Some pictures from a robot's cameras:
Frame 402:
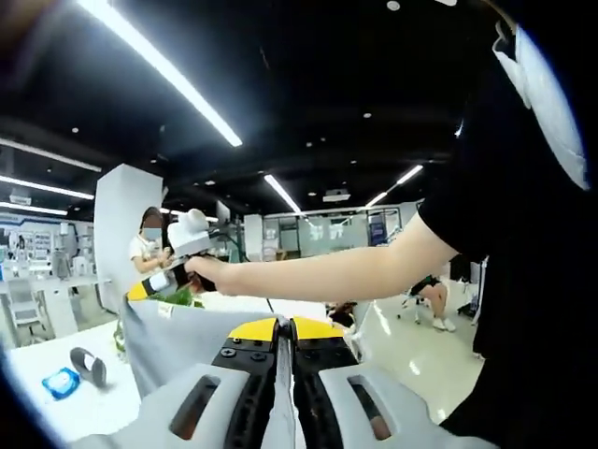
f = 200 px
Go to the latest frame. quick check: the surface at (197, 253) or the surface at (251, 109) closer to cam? surface at (197, 253)
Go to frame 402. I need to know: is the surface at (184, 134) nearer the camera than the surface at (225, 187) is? Yep
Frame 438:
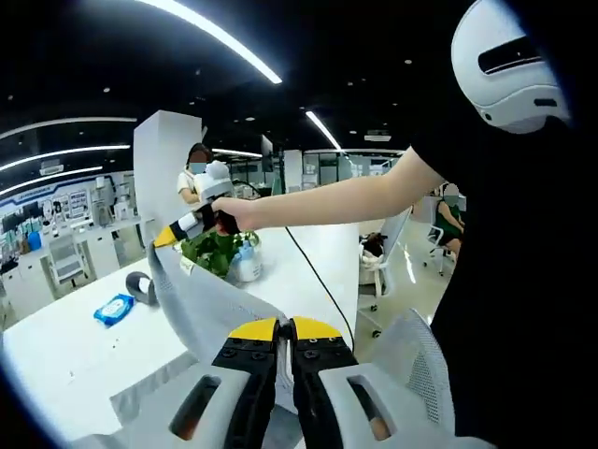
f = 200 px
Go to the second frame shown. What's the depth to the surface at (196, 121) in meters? 3.2
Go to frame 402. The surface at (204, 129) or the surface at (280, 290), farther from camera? surface at (204, 129)
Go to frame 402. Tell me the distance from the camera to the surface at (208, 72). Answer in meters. 1.5
